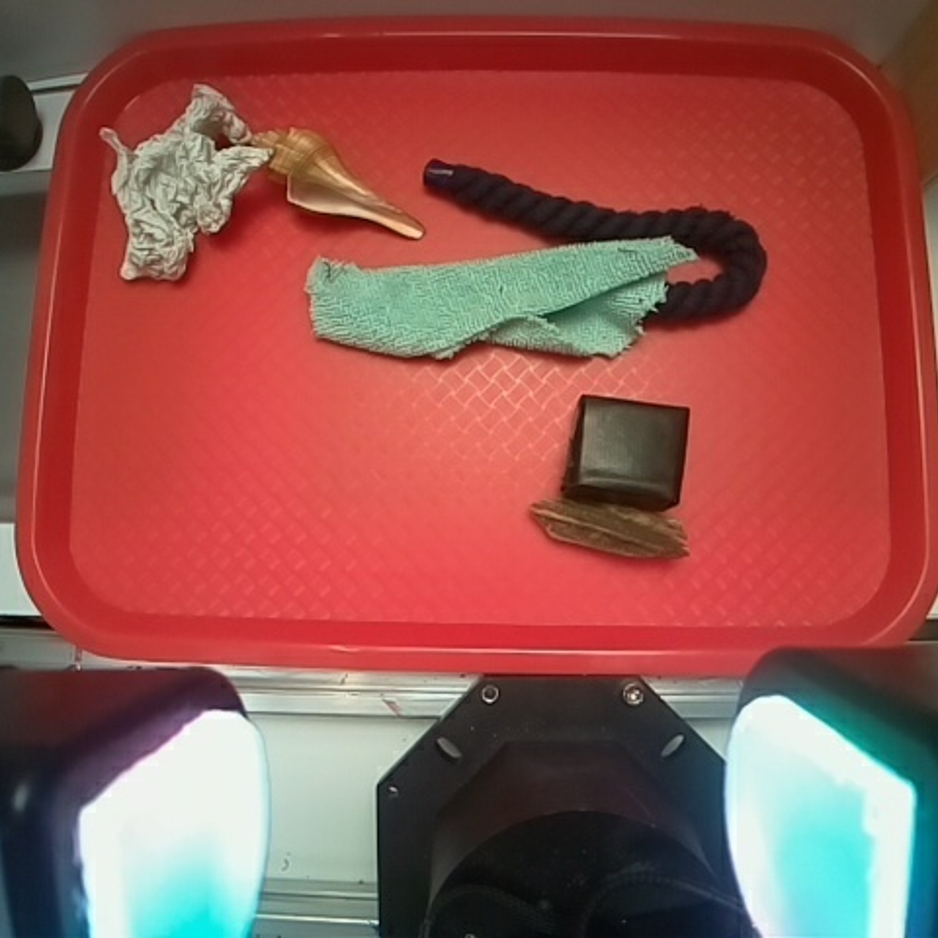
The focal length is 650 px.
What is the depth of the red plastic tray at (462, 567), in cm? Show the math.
True size: about 43.4 cm
Edges: (35, 331), (933, 358)
Size in the image = sqrt((933 - 35)^2 + (358 - 331)^2) = 898 px
Depth = focal length * true size / size in the image = 650 * 43.4 / 898 = 31.4 cm
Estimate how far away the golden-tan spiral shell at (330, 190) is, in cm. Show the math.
True size: about 2.7 cm
Edges: (312, 211), (348, 170)
Size in the image = sqrt((348 - 312)^2 + (211 - 170)^2) = 55 px
Depth = focal length * true size / size in the image = 650 * 2.7 / 55 = 31.9 cm
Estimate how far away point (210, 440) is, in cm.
31.1
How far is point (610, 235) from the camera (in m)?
0.304
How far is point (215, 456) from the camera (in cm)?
31.0
